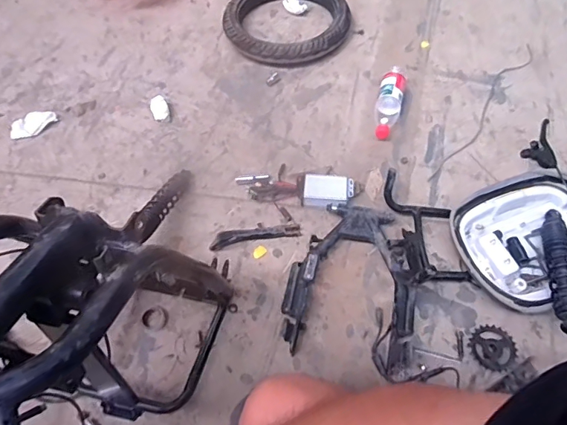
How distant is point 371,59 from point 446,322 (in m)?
0.777

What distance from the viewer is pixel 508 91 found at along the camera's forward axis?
1188 mm

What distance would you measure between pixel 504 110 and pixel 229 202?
0.771 meters

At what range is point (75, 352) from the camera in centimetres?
39.9

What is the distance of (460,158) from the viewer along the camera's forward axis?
3.532 ft

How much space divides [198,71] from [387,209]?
68.4cm

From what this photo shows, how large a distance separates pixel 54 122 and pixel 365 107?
84.3 cm

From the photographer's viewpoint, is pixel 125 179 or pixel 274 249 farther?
pixel 125 179

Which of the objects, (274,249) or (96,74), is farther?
(96,74)

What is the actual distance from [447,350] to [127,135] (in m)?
0.920

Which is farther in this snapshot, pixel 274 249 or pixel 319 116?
pixel 319 116

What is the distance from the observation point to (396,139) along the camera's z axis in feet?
3.666

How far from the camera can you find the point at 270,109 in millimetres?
1182

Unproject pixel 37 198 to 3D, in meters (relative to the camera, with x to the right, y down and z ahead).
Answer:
(-0.593, -0.033, 1.079)

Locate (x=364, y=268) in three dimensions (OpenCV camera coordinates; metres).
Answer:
(0.174, 0.120, 0.935)

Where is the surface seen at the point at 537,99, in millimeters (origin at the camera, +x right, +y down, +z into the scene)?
(692, -309, 1169)

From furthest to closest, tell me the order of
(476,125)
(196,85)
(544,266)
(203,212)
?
(196,85), (476,125), (203,212), (544,266)

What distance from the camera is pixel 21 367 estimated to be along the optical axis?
1.250 feet

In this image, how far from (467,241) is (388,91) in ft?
1.464

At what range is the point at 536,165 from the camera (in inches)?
41.33

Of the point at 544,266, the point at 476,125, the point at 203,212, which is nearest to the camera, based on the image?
the point at 544,266

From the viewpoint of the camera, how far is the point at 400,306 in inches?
33.16

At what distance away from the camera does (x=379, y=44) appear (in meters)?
1.291
